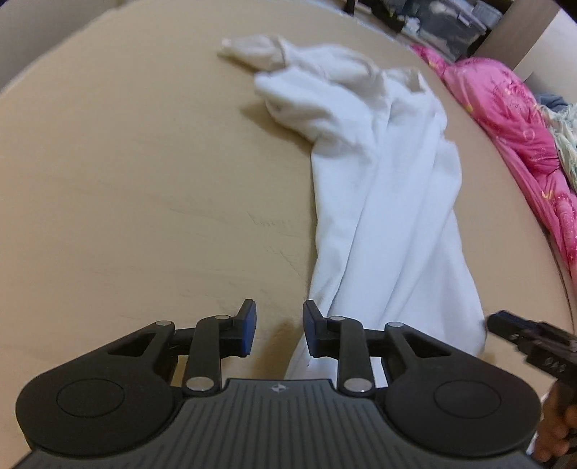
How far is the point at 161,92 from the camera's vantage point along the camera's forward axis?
0.858 ft

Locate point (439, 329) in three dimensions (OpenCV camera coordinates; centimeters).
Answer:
(14.8, 8.2, 21.4)

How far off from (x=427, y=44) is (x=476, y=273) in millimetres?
1968

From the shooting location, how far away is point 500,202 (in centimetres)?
49.4

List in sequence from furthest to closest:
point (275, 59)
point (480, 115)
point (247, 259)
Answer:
point (480, 115) → point (275, 59) → point (247, 259)

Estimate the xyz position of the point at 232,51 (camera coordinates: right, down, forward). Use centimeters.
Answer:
(-7.9, -29.9, 34.0)

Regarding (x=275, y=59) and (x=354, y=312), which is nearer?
(x=354, y=312)

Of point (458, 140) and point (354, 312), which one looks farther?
point (458, 140)

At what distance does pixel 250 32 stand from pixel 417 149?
0.439 metres

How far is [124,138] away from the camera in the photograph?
0.702 ft

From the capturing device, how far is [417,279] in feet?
0.712

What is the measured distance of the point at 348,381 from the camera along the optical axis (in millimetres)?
62

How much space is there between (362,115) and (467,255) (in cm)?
23.8

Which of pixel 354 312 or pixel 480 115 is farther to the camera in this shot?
pixel 480 115

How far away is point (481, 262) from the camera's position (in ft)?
1.075

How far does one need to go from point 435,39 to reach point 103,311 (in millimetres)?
2338

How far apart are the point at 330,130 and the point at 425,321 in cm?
21.3

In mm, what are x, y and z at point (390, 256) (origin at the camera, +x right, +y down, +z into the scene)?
(87, 11, 207)

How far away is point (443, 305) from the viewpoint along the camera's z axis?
0.228m

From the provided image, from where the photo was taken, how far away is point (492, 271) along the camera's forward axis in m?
0.333

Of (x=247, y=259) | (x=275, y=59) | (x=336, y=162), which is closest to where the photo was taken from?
(x=247, y=259)

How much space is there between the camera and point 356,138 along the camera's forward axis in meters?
0.267

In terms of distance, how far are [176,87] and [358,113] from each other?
0.223 meters
